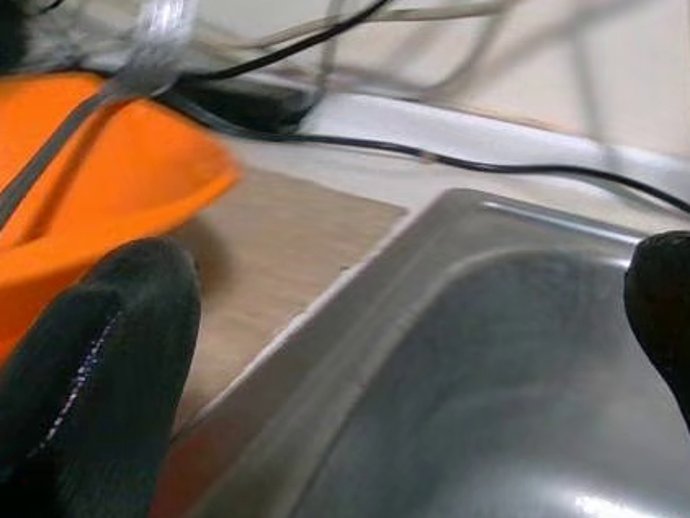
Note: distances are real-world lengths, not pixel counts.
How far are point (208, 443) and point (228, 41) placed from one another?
39.9cm

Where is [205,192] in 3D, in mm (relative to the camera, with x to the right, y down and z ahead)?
(-36, -18, 171)

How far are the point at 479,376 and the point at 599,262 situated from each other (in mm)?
93

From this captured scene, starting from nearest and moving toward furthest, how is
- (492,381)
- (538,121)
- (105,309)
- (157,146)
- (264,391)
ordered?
(105,309)
(264,391)
(157,146)
(492,381)
(538,121)

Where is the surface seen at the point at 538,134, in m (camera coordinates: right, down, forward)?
(0.139, -0.089, 0.460)

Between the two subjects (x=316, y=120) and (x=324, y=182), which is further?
(x=316, y=120)

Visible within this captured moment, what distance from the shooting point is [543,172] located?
17.90 inches

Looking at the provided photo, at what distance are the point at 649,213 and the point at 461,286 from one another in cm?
18.3

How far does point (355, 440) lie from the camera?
0.220 metres

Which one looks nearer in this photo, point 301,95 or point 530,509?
point 530,509

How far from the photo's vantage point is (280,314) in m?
0.258

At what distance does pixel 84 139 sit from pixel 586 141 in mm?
334

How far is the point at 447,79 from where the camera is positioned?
0.475 meters

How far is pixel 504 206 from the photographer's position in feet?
1.315

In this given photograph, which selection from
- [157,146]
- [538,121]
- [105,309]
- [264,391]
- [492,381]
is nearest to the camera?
[105,309]

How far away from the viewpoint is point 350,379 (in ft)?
0.737

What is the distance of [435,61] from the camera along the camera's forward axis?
1.549 ft

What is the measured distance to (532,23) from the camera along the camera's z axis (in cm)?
43.6

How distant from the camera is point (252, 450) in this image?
187mm

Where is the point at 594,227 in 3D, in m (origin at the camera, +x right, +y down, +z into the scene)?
(0.150, -0.019, 0.387)

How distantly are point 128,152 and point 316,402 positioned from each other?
127 mm

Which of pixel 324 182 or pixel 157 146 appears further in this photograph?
pixel 324 182
